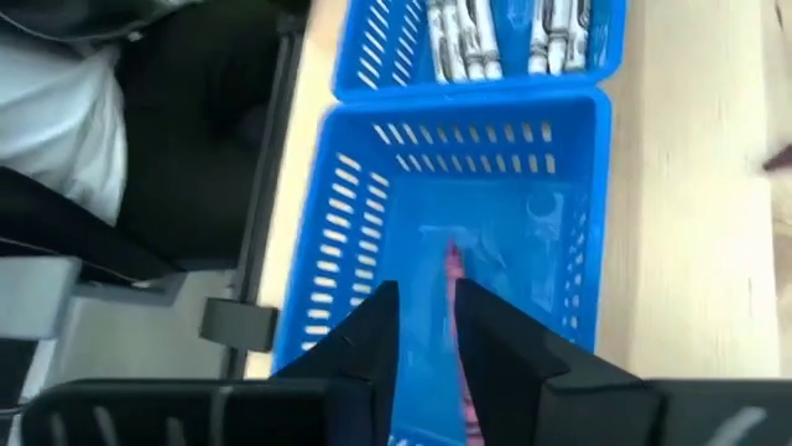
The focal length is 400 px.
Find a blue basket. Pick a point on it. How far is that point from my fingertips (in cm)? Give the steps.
Where the fingertips would meet: pixel (432, 294), depth ≈ 10.9 cm
Blue basket: pixel (472, 169), depth ≈ 18.7 cm
Ahead = object depth - fingertip depth = 18.7 - 10.9 = 7.8 cm
Right of the fingertips ≈ 2.6 cm
Down from the fingertips ≈ -4.5 cm
Total distance = √(ahead² + right² + down²) = √(7.8² + 2.6² + (-4.5)²) = 9.4 cm
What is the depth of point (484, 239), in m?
0.19
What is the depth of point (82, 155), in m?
0.53
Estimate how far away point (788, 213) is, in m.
0.14
